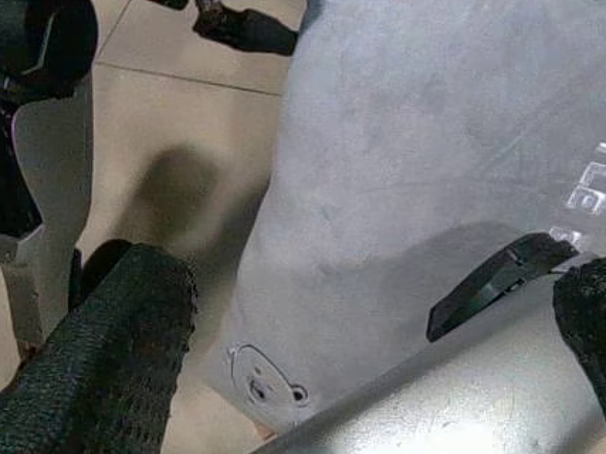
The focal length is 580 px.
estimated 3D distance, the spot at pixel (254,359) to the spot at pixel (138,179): 317 millimetres.
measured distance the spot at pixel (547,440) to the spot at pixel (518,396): 14 millimetres.
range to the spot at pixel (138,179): 663 millimetres.
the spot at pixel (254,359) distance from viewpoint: 431 millimetres.
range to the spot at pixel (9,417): 62 millimetres.
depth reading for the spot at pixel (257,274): 406 millimetres.
